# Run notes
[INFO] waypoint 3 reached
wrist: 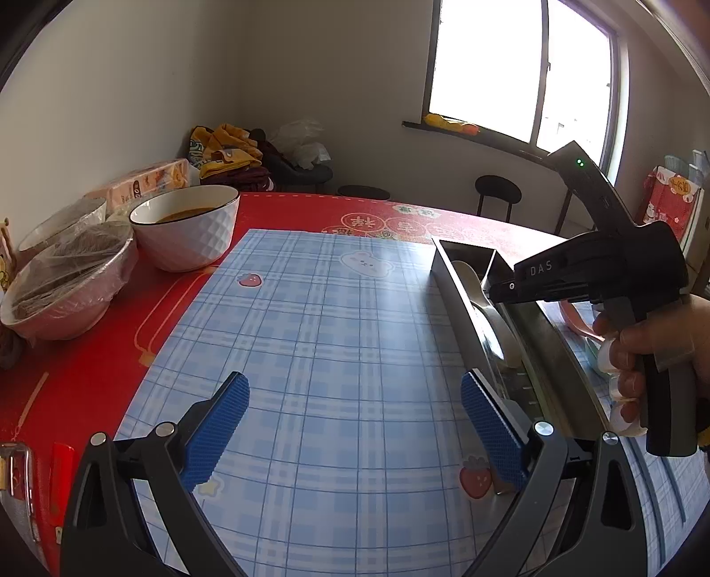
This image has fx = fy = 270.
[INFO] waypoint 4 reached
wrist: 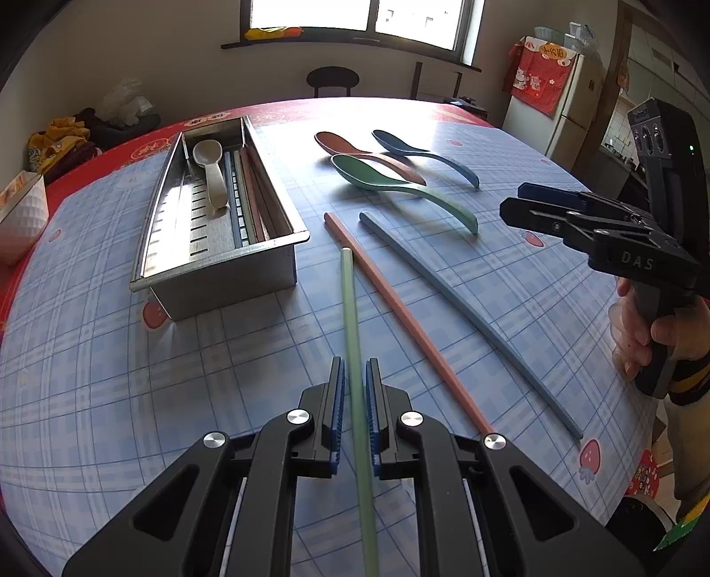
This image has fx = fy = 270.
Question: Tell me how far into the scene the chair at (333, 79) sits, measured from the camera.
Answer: 97.5 centimetres

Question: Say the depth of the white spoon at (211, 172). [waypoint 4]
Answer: 21.2 centimetres

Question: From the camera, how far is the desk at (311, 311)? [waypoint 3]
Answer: 24.8 centimetres

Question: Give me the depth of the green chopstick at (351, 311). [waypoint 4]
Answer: 15.1 centimetres

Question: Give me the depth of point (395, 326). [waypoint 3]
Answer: 24.2 centimetres

